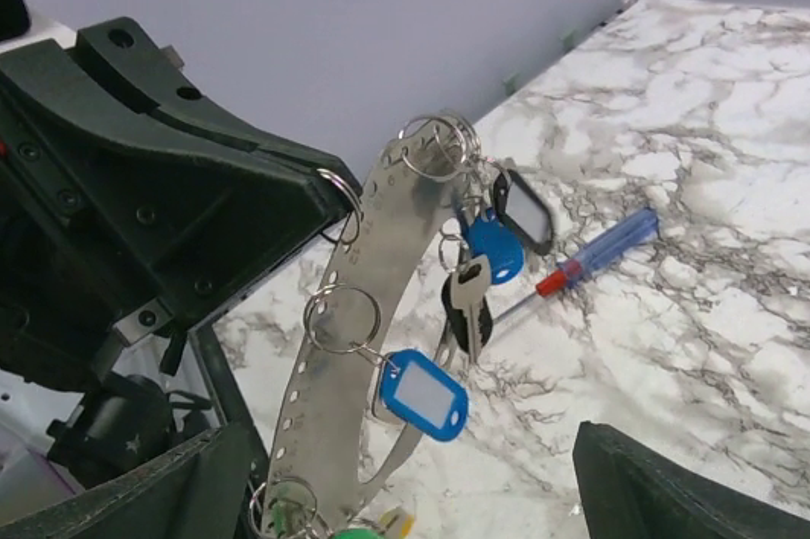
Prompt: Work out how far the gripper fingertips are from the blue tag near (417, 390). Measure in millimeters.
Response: 42

